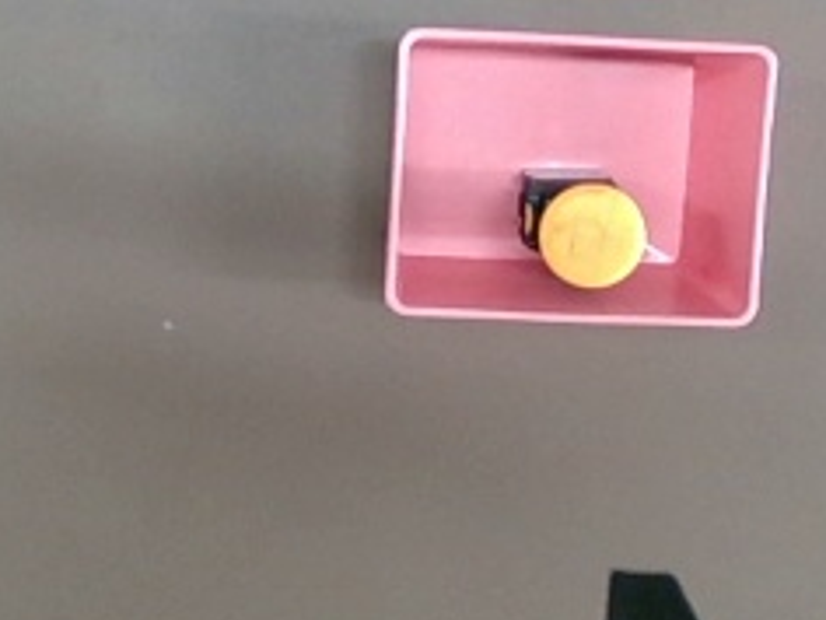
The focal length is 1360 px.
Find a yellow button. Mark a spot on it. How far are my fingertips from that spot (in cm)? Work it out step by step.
Where the fingertips would meet: pixel (220, 607), depth ~ 16.4 cm
Yellow button: pixel (593, 239), depth ~ 49.7 cm
Ahead = object depth - fingertip depth = 49.7 - 16.4 = 33.3 cm
Right of the fingertips ~ 11.5 cm
Down from the fingertips ~ -1.4 cm
Straight-line distance = sqrt(ahead**2 + right**2 + down**2) = sqrt(33.3**2 + 11.5**2 + (-1.4)**2) = 35.3 cm
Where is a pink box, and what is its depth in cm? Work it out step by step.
Pixel: (491, 106)
Edge pixels: (392, 169), (766, 189)
Size in the image = sqrt((766 - 392)**2 + (189 - 169)**2) = 375 px
Physical size ~ 15.1 cm
Depth = focal length * physical size / size in the image = 1360 * 15.1 / 375 = 54.8 cm
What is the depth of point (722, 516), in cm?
60.1
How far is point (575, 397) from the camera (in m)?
0.593
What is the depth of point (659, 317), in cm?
52.5
